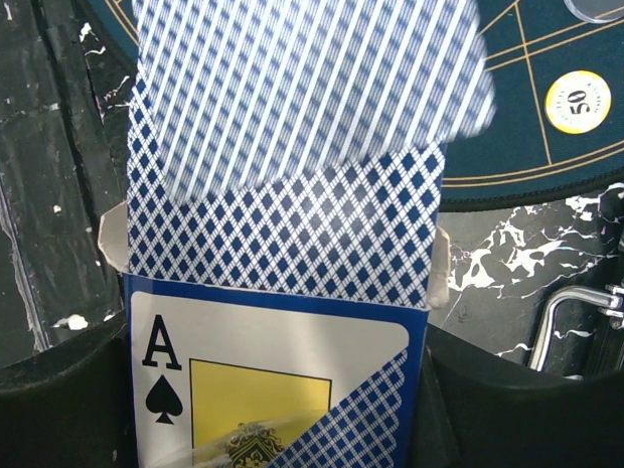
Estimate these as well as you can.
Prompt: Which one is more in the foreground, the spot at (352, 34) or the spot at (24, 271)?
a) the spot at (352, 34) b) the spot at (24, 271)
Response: a

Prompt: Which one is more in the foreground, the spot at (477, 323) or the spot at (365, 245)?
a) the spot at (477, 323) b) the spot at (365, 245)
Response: b

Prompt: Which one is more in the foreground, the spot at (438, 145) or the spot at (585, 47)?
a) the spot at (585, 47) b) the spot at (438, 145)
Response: b

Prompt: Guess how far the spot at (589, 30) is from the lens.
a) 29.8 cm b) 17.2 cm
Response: a

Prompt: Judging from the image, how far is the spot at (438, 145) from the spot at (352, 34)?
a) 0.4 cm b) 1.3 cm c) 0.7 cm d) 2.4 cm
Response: d

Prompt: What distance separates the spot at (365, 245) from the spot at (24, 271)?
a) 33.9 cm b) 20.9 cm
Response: a

